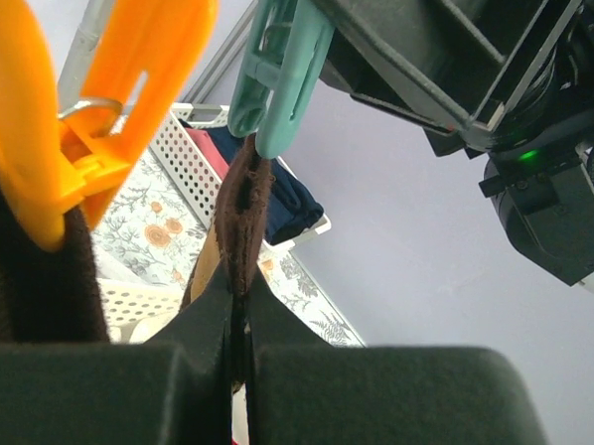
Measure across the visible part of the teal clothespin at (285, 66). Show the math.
True span ≈ 2.2 cm
Edge pixels: (244, 54), (317, 76)
Apparent span = √((317 - 244)² + (76 - 54)²) = 76 px
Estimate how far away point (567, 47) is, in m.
0.20
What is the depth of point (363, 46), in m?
0.12
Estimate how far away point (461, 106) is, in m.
0.14
